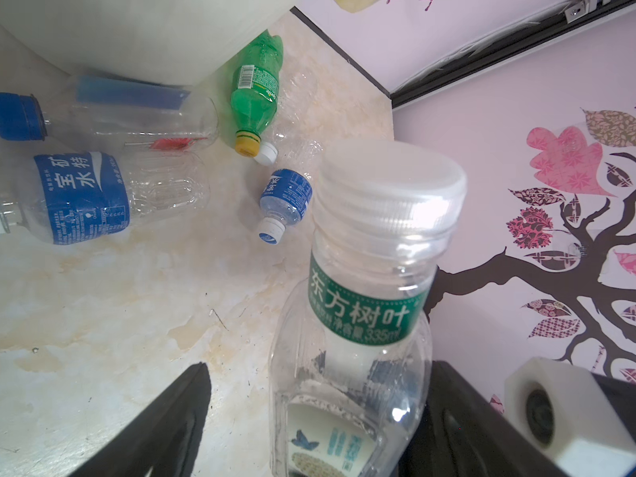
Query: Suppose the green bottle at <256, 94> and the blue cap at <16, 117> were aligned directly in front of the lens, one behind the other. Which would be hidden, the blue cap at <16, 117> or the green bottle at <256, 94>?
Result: The green bottle.
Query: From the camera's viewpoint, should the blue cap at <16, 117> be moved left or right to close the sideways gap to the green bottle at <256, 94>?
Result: Right.
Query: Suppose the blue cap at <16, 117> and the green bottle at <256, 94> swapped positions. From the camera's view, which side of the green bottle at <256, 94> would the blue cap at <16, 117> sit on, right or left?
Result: Right.
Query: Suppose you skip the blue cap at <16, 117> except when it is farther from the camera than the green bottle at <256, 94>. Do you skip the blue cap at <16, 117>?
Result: Yes.
